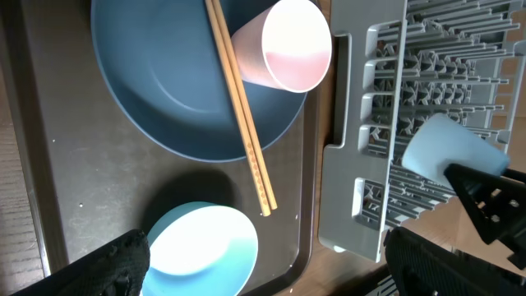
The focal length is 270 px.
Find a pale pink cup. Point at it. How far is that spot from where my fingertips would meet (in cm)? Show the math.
Where the fingertips would meet: at (262, 242), depth ≈ 9.5 cm
Pale pink cup: at (282, 43), depth ≈ 25.7 cm
Forward = object depth − fingertip depth = 25.7 − 9.5 = 16.2 cm
Right of the fingertips ≈ 1.8 cm
Down from the fingertips ≈ -13.4 cm
Distance = √(forward² + right² + down²) = √(16.2² + 1.8² + (-13.4)²) = 21.1 cm
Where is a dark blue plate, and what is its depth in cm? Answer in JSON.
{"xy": [156, 52], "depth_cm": 24.0}
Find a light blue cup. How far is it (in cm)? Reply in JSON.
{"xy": [201, 237], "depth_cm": 29.8}
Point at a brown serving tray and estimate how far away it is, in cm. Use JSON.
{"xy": [107, 181], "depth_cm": 23.8}
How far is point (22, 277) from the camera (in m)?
0.215
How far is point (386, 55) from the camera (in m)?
0.313
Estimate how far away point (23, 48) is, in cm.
19.1
